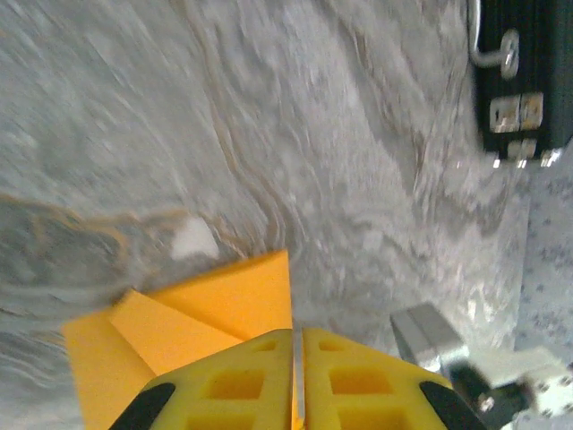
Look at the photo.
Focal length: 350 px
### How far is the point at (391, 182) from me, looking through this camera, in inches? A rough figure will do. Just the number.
10

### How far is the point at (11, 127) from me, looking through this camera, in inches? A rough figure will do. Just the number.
4

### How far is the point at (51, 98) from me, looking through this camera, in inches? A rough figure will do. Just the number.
4

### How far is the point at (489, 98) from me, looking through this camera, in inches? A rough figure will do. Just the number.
13

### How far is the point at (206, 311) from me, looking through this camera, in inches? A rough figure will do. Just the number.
6

